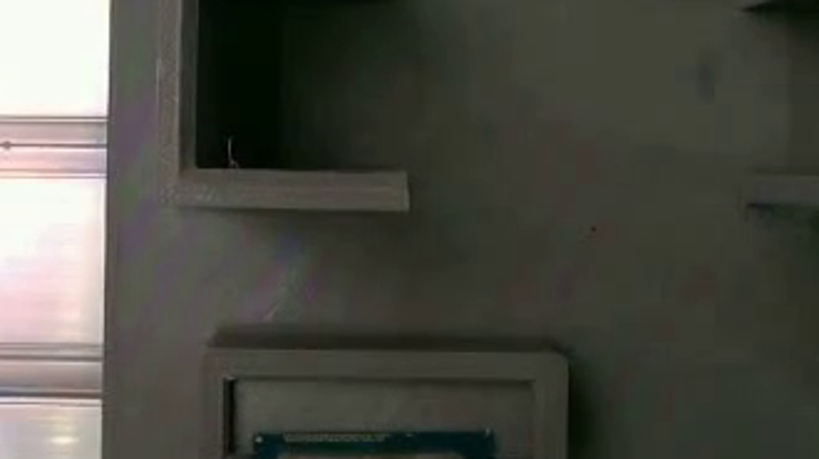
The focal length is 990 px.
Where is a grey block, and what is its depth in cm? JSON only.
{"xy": [271, 383], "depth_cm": 15.7}
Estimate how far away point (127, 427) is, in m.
0.165
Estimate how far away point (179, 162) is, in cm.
12.6
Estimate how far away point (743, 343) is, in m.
0.166
